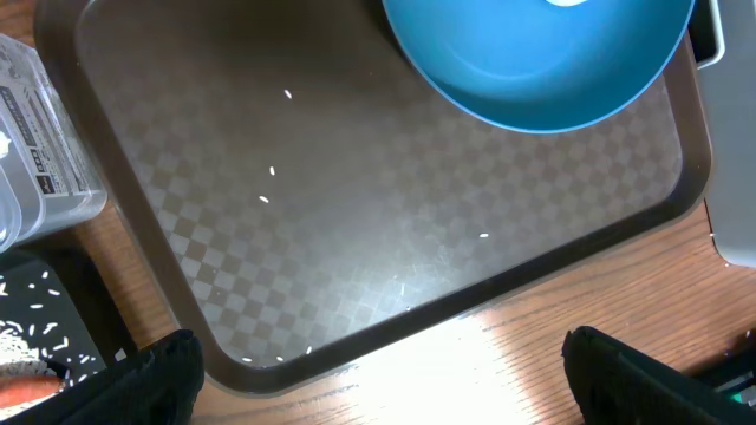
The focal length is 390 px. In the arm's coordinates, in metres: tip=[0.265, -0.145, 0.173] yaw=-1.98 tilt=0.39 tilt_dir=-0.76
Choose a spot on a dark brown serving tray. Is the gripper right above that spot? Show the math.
Dark brown serving tray: at (339, 213)
Where the gripper would land: (343, 238)
Error right in the image: about -0.003 m
Error up in the image: about 0.019 m
Image right, in the arm's axes = (cos(yaw), sin(yaw)) = (cos(-1.98), sin(-1.98)) = (-0.398, -0.917)
Image up, in the arm's axes = (-sin(yaw), cos(yaw)) = (0.917, -0.398)
Move = error right * image right + error up * image up = -0.003 * (-0.398, -0.917) + 0.019 * (0.917, -0.398) = (0.019, -0.005) m
New position = tip + move = (0.265, -0.145) + (0.019, -0.005) = (0.284, -0.150) m
Length of the move = sqrt(0.019^2 + (-0.005)^2) = 0.01965 m
Lined up (within 0.02 m)? 0.01965 < 0.02, so yes
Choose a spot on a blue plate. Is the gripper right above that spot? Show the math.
Blue plate: at (541, 65)
Where the gripper would land: (343, 238)
Error right in the image: about 0.141 m
Error up in the image: about 0.127 m
Image right, in the arm's axes = (cos(yaw), sin(yaw)) = (cos(-1.98), sin(-1.98)) = (-0.398, -0.917)
Image up, in the arm's axes = (-sin(yaw), cos(yaw)) = (0.917, -0.398)
Move = error right * image right + error up * image up = 0.141 * (-0.398, -0.917) + 0.127 * (0.917, -0.398) = (0.060, -0.180) m
New position = tip + move = (0.265, -0.145) + (0.060, -0.180) = (0.325, -0.325) m
Length of the move = sqrt(0.060^2 + (-0.180)^2) = 0.190 m
Lined up (within 0.02 m)? 0.190 >= 0.02, so no
